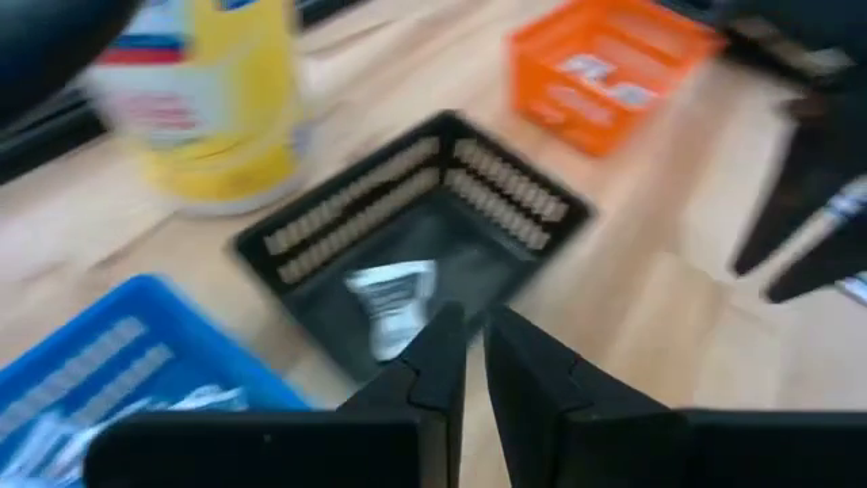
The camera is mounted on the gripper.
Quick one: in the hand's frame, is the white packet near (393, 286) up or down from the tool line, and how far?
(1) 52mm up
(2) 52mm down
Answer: 2
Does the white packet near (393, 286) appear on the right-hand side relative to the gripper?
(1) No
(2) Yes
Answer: 1
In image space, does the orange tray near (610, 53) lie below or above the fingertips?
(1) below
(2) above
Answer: 2
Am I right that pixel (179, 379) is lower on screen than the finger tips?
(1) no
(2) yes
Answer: 2
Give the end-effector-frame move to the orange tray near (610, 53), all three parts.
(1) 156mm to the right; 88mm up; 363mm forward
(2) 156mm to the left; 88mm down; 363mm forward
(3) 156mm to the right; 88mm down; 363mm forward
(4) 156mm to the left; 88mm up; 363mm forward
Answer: 1
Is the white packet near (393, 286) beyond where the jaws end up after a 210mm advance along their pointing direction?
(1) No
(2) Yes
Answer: 1
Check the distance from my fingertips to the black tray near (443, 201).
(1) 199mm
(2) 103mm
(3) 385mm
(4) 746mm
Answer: 1
